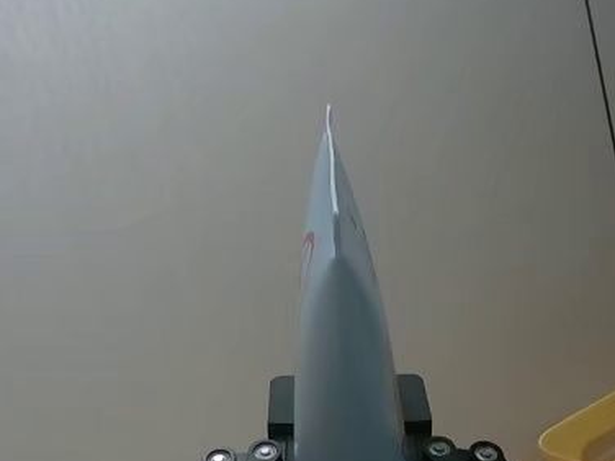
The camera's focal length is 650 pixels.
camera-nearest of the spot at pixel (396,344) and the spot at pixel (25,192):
The spot at pixel (25,192)
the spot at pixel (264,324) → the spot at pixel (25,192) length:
169 mm
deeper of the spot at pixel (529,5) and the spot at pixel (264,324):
The spot at pixel (529,5)
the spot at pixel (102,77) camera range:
402 mm
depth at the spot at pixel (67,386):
378 mm
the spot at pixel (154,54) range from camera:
417 mm
